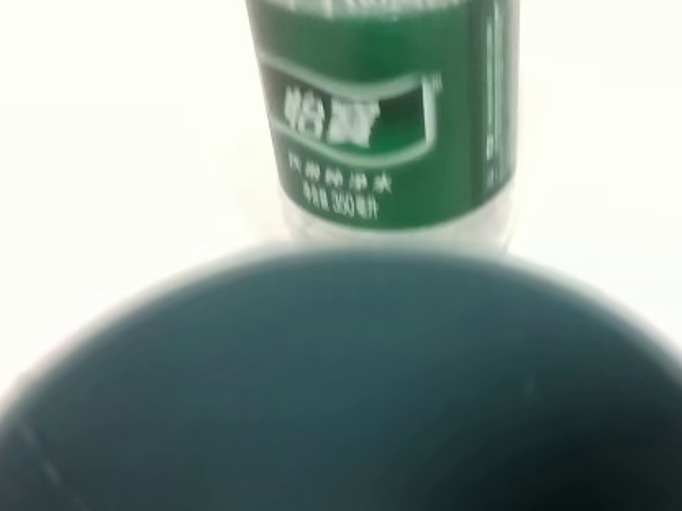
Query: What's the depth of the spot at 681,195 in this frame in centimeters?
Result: Around 28.3 cm
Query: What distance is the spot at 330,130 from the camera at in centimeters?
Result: Around 21.6 cm
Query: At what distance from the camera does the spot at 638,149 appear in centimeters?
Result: Around 30.3 cm
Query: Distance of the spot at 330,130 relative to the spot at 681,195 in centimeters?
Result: Around 12.1 cm
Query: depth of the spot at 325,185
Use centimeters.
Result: Around 22.6 cm
